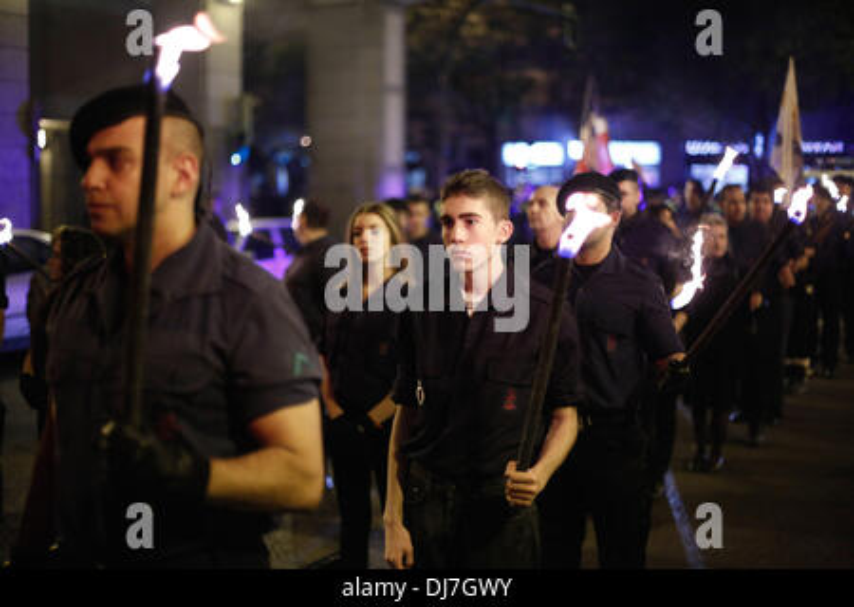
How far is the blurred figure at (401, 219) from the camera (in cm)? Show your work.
Edges: (387, 198), (408, 238)
Physical size: about 42.7 cm
Size in pixels = sqrt((408 - 387)^2 + (238 - 198)^2) = 45 px
Focal length: about 1020 px
Depth = focal length * physical size / size in pixels = 1020 * 42.7 / 45 = 967.9 cm
